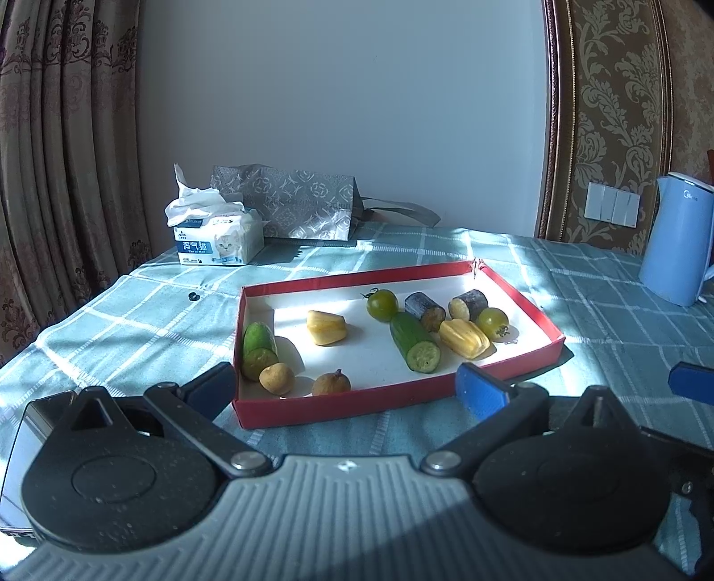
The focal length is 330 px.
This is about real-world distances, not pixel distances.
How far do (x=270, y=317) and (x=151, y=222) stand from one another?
38.58 inches

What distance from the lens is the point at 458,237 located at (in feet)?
2.089

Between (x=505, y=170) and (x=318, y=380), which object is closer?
(x=318, y=380)

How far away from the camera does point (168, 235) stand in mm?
1082

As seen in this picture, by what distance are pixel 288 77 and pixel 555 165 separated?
2.346 ft

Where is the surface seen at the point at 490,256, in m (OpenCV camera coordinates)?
(0.255, -0.049, 0.550)

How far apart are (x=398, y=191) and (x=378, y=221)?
0.174m

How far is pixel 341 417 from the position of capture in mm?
248

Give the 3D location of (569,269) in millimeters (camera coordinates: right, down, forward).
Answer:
(403, -26, 504)

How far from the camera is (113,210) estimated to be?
0.843 meters

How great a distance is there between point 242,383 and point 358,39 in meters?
0.831

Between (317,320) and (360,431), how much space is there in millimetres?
123

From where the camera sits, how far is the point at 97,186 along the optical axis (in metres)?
0.744

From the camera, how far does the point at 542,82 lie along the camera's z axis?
58.3 centimetres

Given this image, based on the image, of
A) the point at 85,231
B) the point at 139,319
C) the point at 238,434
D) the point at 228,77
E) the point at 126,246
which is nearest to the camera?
the point at 238,434

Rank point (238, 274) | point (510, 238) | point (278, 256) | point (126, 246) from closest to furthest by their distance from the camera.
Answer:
point (238, 274) < point (278, 256) < point (510, 238) < point (126, 246)

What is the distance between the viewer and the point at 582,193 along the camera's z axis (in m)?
0.635

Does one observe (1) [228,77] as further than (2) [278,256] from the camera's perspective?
Yes

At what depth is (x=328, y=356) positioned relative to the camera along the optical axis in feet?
1.043

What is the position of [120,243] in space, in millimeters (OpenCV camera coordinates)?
(-728, -129, 889)

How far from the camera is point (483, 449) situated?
6.1 cm

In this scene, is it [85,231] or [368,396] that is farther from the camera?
[85,231]

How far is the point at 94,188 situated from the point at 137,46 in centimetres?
57.1
